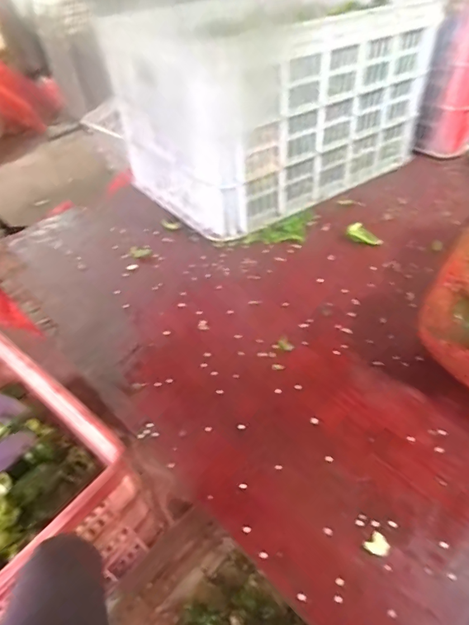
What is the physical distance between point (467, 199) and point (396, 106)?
225mm

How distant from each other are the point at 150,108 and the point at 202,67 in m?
0.172

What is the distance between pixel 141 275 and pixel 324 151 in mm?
386

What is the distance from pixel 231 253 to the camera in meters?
0.682

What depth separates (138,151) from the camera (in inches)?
33.15

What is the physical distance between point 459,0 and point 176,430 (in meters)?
0.924

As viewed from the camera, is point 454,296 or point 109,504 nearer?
point 454,296

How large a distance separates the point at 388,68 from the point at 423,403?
61.5 cm

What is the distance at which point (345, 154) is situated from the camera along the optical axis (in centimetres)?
79.3

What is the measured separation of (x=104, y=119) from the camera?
1754 millimetres

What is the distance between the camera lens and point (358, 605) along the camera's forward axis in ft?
1.085

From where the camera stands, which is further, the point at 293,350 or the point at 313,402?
the point at 293,350

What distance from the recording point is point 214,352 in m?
0.525

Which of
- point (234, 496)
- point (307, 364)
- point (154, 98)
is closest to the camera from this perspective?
point (234, 496)

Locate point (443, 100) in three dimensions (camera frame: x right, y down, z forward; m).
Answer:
(0.424, -0.431, 0.868)

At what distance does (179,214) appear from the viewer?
772 mm

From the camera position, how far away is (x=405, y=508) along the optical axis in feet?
1.239

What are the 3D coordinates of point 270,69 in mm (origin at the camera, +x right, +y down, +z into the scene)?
(49, -331, 586)

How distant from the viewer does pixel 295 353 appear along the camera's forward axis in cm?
51.4

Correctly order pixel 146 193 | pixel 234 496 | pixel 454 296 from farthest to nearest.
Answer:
pixel 146 193 → pixel 454 296 → pixel 234 496

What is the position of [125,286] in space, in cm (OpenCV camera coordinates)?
(-16.0, -3.8, 63.4)

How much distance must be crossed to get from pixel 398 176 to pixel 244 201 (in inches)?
16.09
